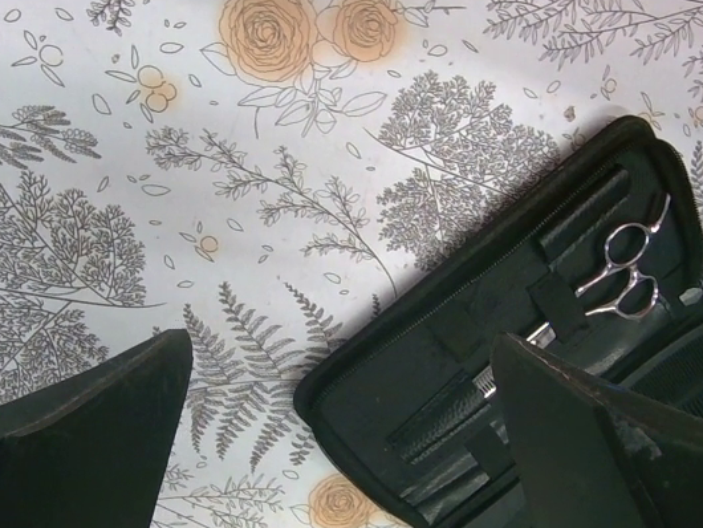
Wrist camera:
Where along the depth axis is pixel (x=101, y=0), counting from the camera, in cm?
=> 20.1 cm.
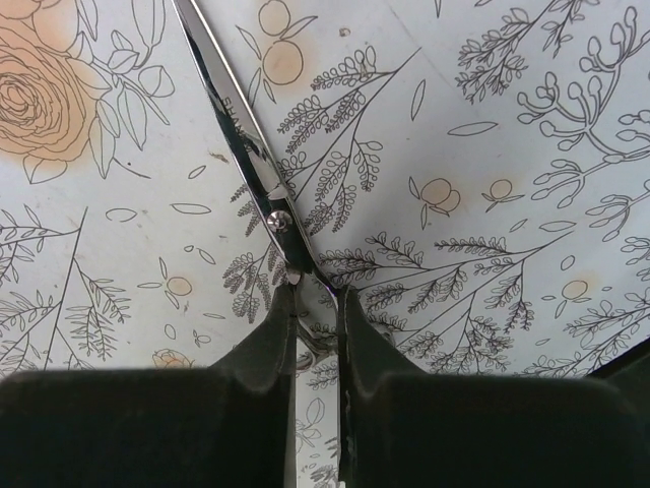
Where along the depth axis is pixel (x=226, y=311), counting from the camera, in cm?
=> 15.7 cm.
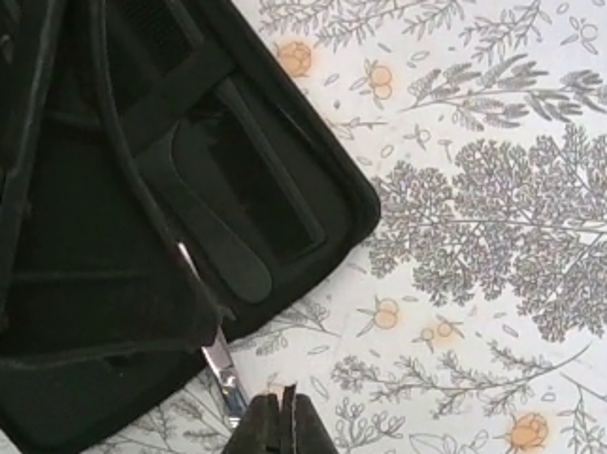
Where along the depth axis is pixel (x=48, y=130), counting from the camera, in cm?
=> 17.6 cm.
